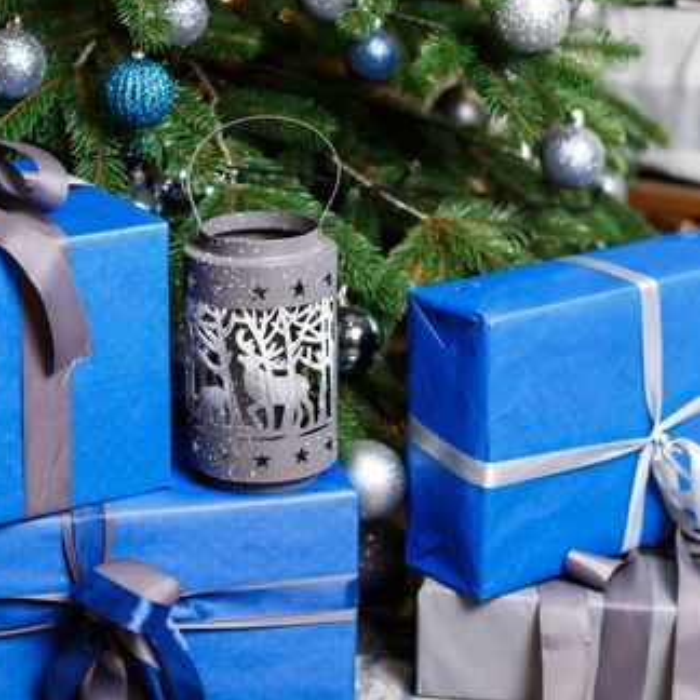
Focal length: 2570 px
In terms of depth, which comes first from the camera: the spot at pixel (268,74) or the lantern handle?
The lantern handle.

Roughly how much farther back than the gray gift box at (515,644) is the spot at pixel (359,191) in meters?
0.31 metres.

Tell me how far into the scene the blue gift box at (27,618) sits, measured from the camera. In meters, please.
1.75 metres.

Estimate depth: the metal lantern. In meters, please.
1.75 metres.

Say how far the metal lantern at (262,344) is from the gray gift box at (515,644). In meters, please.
0.29 metres.

